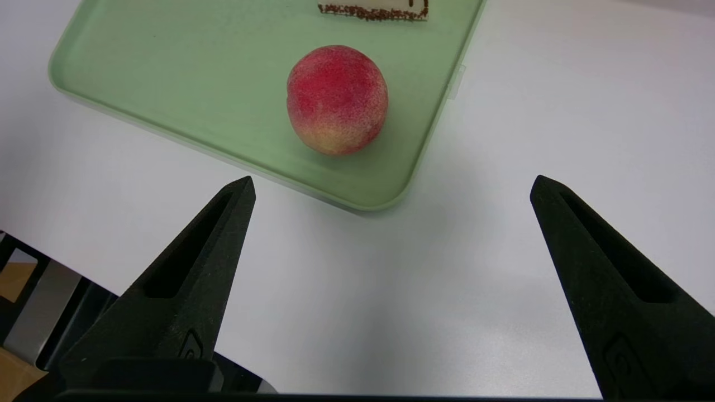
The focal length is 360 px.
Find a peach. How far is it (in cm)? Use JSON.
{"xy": [337, 99], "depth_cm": 22.8}
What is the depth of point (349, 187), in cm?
28.5
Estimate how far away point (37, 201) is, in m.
0.34
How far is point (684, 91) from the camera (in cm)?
25.6
